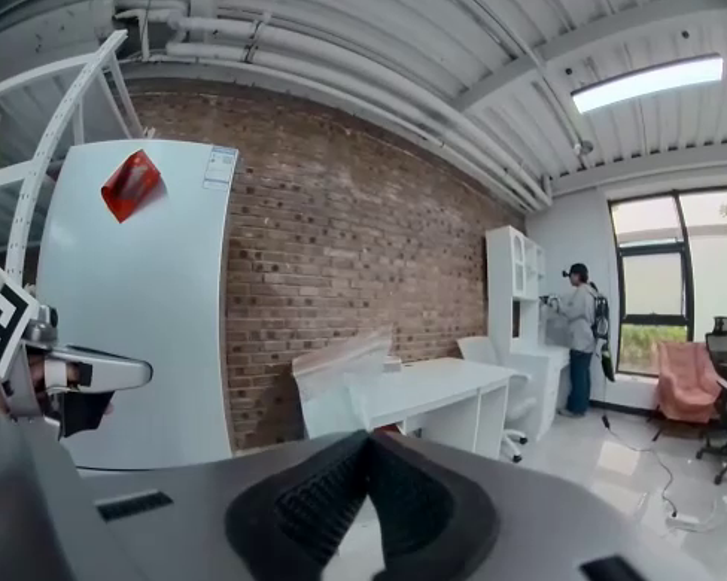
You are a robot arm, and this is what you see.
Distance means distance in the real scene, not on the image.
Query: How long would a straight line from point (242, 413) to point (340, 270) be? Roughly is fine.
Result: 38in
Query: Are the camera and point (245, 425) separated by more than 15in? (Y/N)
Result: Y
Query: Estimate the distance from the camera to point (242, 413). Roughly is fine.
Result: 38in
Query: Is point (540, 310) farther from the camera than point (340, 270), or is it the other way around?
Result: Point (540, 310)
